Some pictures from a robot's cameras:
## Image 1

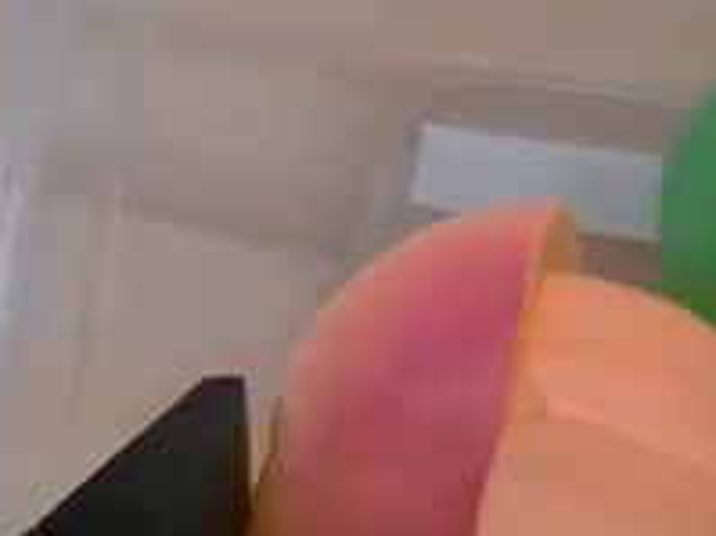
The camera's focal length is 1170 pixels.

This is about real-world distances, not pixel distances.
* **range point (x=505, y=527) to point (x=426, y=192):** 10 centimeters
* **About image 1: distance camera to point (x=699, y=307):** 14 centimeters
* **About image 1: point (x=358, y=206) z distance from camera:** 18 centimeters
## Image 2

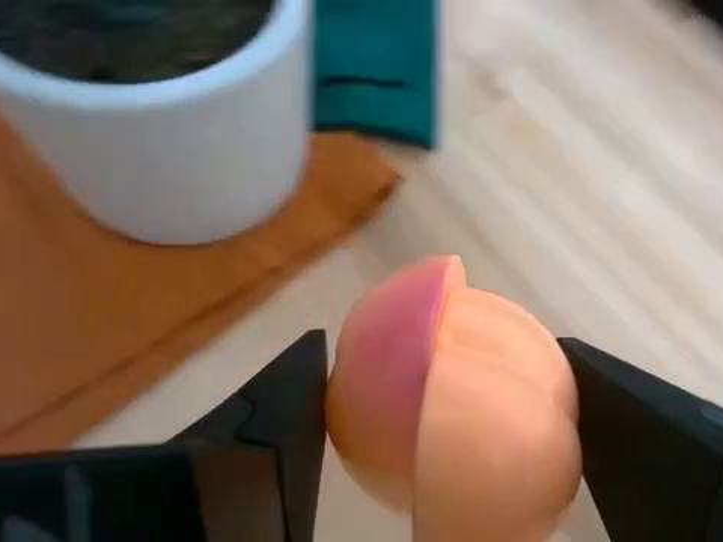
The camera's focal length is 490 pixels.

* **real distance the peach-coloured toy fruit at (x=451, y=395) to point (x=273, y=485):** 3 centimeters
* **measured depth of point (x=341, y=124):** 21 centimeters
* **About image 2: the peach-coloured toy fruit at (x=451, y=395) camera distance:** 8 centimeters
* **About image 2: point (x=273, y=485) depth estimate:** 7 centimeters
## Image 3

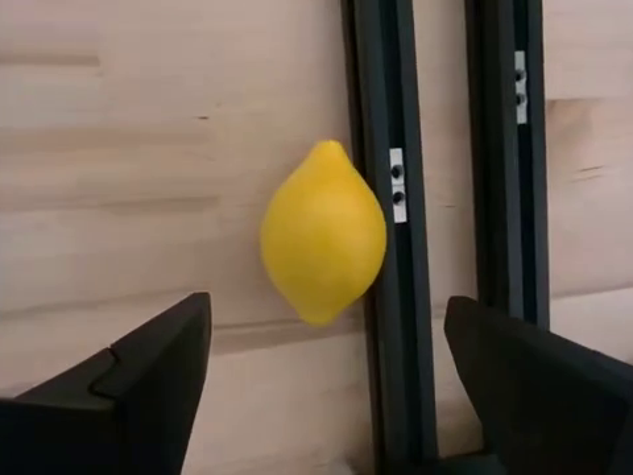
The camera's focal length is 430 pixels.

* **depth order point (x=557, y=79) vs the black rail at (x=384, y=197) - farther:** point (x=557, y=79)
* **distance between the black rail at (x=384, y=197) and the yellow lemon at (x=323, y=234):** 3 centimeters
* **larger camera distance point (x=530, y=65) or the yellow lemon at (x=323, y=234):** point (x=530, y=65)
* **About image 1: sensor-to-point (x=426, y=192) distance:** 17 centimeters
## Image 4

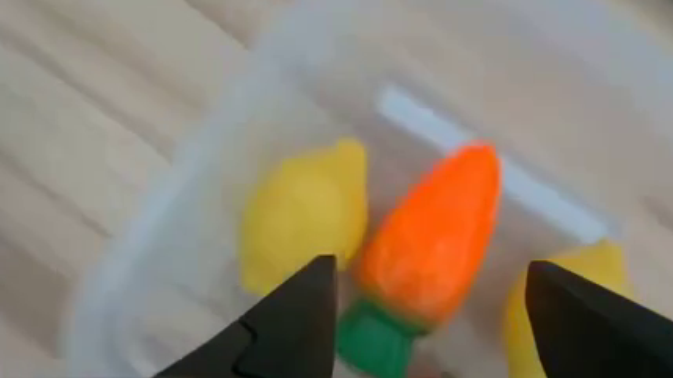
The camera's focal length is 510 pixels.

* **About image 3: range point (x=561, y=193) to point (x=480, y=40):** 8 centimeters
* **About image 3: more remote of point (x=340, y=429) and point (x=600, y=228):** point (x=600, y=228)
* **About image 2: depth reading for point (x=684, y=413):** 7 centimeters
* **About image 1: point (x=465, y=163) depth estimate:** 17 centimeters
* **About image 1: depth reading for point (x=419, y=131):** 17 centimeters
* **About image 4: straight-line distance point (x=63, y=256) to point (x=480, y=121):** 18 centimeters
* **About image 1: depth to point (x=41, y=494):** 19 centimeters
